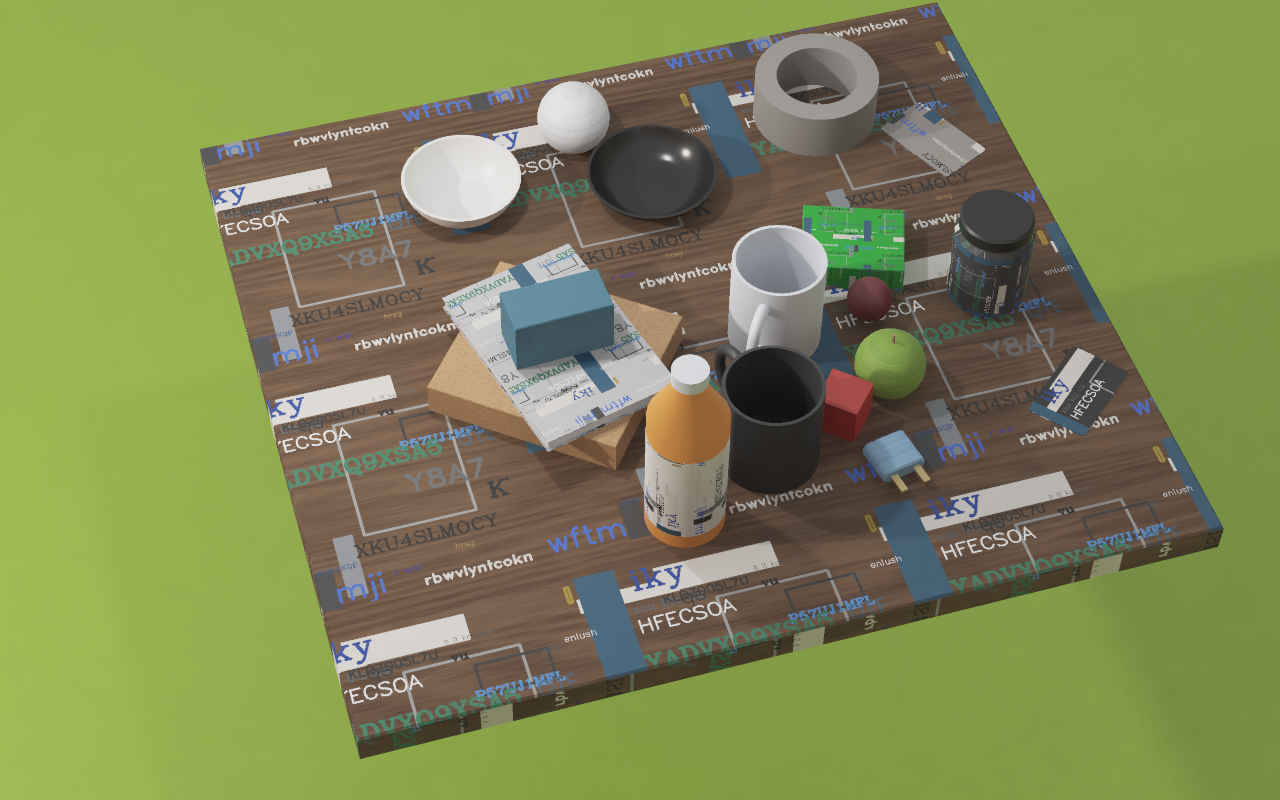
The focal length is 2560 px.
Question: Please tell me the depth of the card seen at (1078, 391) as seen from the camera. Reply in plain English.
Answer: Approximately 221 centimeters.

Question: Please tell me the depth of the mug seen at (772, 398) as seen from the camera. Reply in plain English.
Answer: Approximately 217 centimeters.

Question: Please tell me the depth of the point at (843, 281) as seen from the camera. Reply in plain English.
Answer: Approximately 228 centimeters.

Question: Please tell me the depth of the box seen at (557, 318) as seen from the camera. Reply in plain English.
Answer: Approximately 213 centimeters.

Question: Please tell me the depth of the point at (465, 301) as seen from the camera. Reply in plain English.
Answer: Approximately 221 centimeters.

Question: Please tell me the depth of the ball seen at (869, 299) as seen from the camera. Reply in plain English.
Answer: Approximately 223 centimeters.

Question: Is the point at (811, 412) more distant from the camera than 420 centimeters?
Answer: No

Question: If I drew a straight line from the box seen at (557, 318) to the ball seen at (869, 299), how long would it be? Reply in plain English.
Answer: They're about 29 centimeters apart.

